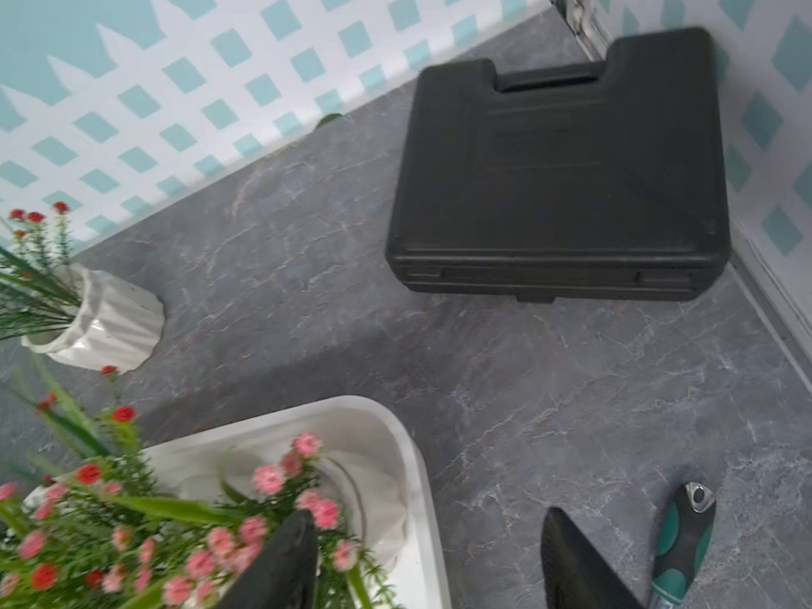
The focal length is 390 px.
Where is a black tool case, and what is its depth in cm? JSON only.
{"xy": [562, 182], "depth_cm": 27.7}
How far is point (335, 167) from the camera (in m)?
0.435
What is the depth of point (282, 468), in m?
0.170
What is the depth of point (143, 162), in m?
0.490
